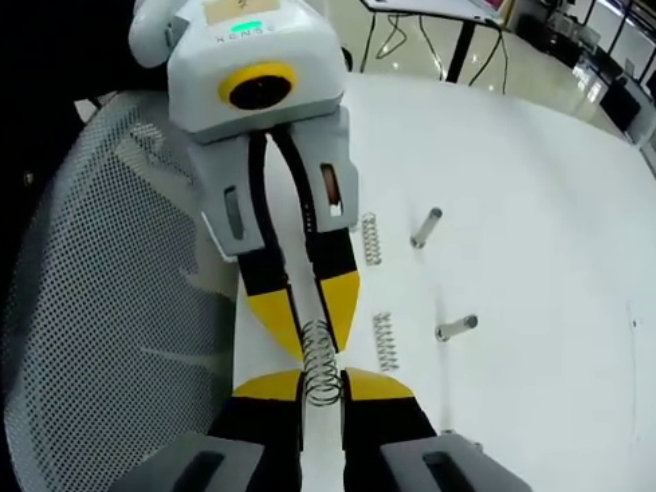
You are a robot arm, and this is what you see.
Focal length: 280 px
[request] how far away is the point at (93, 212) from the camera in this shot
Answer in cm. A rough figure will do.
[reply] 15 cm
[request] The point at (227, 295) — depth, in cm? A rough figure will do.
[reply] 28 cm
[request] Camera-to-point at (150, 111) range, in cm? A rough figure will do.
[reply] 19 cm
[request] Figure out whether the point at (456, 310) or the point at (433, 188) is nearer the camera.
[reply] the point at (456, 310)
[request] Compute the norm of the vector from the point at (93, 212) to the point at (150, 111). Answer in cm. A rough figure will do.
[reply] 10 cm
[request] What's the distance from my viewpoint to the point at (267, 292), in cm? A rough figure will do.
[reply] 14 cm
